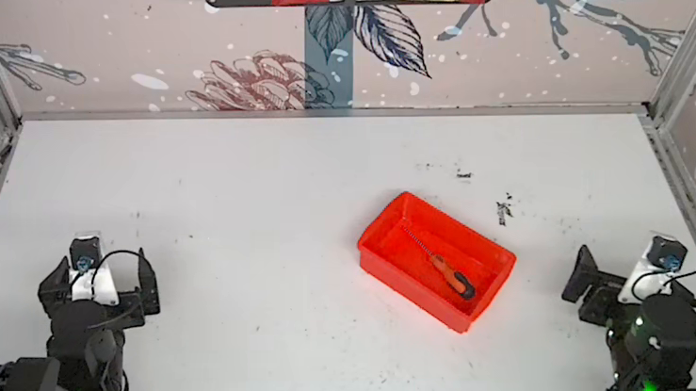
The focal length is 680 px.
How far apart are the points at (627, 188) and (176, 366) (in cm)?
77.2
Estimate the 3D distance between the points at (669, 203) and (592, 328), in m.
0.293
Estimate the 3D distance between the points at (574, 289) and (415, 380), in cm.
23.9
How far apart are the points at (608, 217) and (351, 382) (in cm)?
49.3
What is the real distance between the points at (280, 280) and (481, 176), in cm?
38.7
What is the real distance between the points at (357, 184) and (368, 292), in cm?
20.2
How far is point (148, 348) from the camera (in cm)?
94.5
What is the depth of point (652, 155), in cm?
117.8
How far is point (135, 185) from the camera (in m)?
1.133
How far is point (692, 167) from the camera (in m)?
1.194
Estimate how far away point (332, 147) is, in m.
1.209
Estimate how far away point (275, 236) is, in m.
1.064
